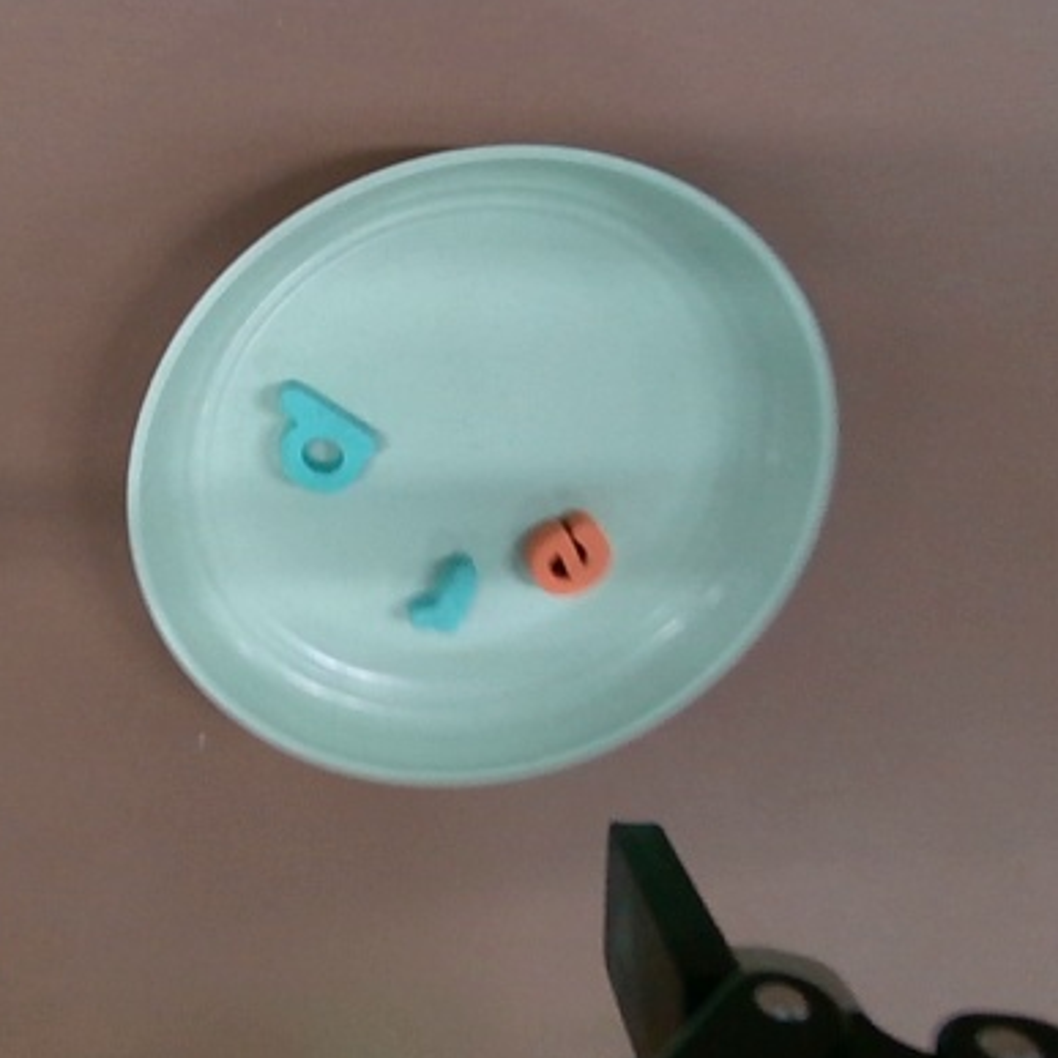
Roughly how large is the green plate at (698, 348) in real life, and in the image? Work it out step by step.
Actual span ≈ 19.8 cm
Edge pixels: (157, 627), (805, 303)
Apparent span = √((805 - 157)² + (627 - 303)²) = 724 px
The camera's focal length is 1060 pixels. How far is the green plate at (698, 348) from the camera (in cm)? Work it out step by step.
Depth = focal length × actual span / apparent span = 1060 × 19.8 / 724 = 29.0 cm
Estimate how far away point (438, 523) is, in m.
0.32
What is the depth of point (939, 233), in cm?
30.3
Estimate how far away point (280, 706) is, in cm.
32.9
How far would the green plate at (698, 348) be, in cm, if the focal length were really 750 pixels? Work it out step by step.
Depth = focal length × actual span / apparent span = 750 × 19.8 / 724 = 20.5 cm
